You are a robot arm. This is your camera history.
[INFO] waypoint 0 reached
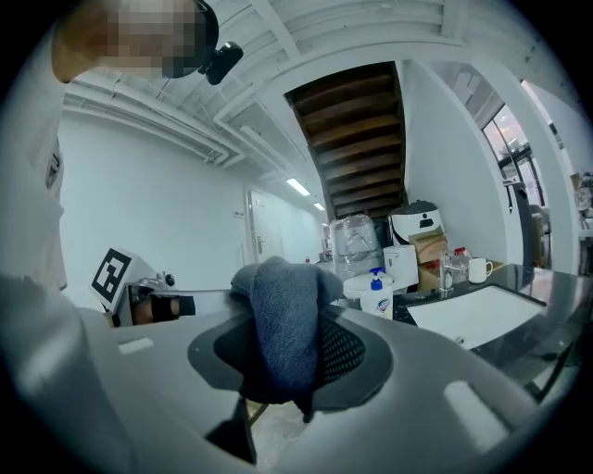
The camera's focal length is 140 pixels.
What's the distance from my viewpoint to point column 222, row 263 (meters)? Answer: Approx. 1.74 m.
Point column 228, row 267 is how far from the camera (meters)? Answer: Approx. 1.81 m.
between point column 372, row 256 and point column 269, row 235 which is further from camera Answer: Point column 269, row 235.
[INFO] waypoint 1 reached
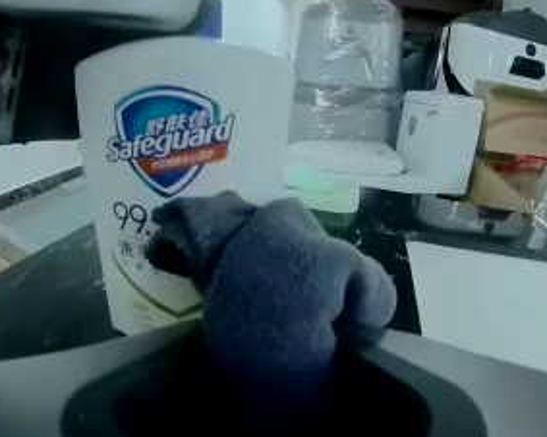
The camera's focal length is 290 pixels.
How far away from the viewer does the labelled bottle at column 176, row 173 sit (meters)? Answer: Approx. 0.10 m.
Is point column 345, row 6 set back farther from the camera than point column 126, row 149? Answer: Yes.
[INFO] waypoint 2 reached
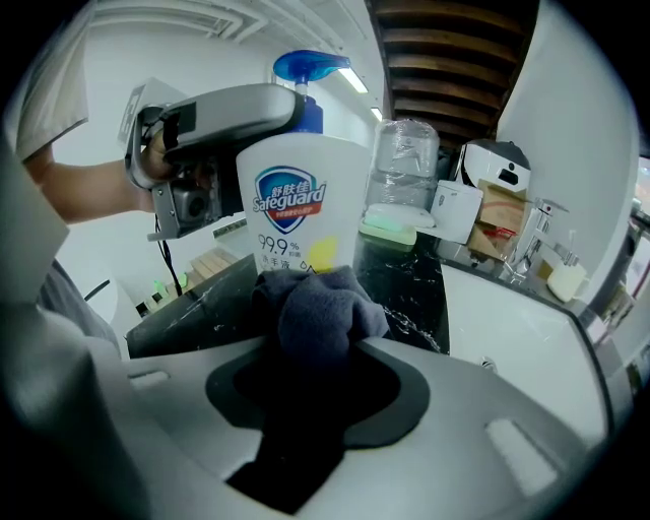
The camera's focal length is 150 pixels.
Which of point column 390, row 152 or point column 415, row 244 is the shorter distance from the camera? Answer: Point column 415, row 244.
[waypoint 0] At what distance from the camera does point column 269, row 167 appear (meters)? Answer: Approx. 2.55 m.
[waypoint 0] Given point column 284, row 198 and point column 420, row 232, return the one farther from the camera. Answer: Point column 284, row 198.
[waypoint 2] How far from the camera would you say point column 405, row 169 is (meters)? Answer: Approx. 1.01 m.
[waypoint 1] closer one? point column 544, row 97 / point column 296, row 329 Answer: Point column 296, row 329.
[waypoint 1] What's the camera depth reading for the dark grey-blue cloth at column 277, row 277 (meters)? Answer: Approx. 0.08 m.
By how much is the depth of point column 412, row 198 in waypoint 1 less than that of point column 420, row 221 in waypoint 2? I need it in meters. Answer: 0.43 m.
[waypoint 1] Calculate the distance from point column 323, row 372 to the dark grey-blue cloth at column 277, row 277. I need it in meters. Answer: Approx. 0.03 m.
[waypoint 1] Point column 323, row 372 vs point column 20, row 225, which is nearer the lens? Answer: Point column 323, row 372.
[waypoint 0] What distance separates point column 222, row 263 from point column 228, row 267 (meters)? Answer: Approx. 0.10 m.
